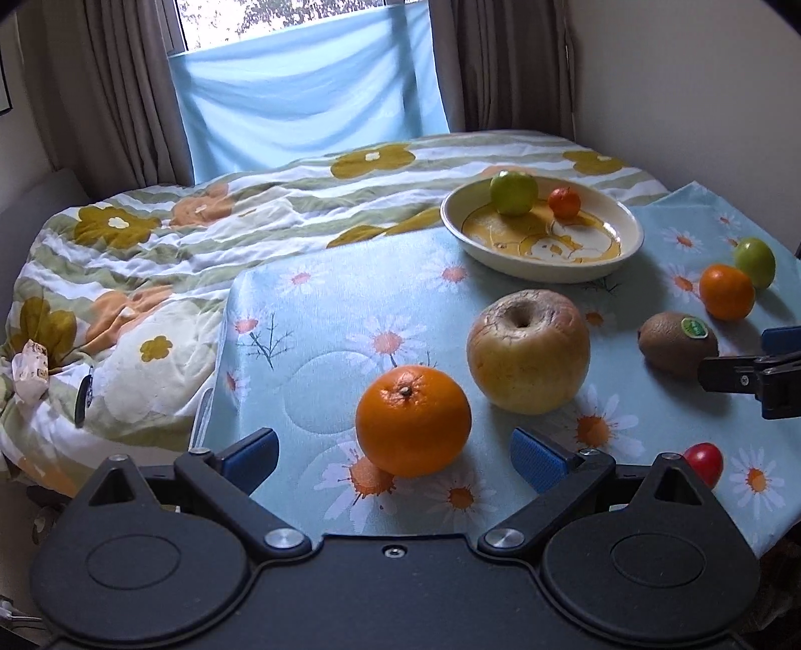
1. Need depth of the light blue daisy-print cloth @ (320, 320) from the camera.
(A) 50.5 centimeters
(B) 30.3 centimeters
(B)
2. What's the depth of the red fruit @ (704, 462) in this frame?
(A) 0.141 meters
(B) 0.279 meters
(A)
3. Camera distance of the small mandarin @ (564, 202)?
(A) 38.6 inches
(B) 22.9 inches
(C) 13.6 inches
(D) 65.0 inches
(C)
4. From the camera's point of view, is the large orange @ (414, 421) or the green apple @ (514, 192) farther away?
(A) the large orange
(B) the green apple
(B)
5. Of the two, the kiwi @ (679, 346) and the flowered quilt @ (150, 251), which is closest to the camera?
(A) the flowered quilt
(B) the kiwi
(B)
